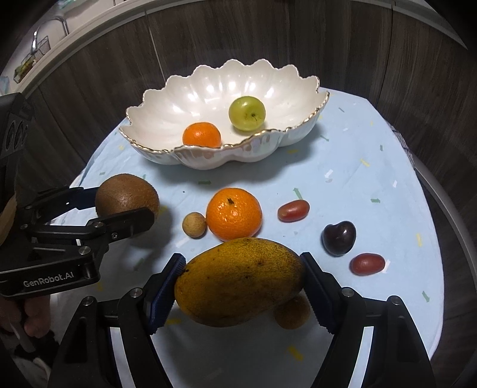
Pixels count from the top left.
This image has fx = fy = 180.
Suppose a coordinate system puts the longan-like ball at a lower x than the small brown fruit at pixel (291, 313). Toward which image side, right or left, does x increase? right
Suppose the planner mirrors the frame horizontally. Which side, right or left, holds the dark cherry at pixel (339, 238)? left
Which horizontal direction in the image must a gripper holding the dark cherry at pixel (339, 238) go to deliver it to the mango, right or left? left
If the longan-like ball is ranked as less distant from the camera than the mango, is that ranking wrong or correct? wrong
If this photo were turned upside down, would the small brown fruit at pixel (291, 313) show up to the right or left of the longan-like ball? left
If a radar at the camera scanned the scene, which of the mango or the longan-like ball would give the longer echo delay? the longan-like ball
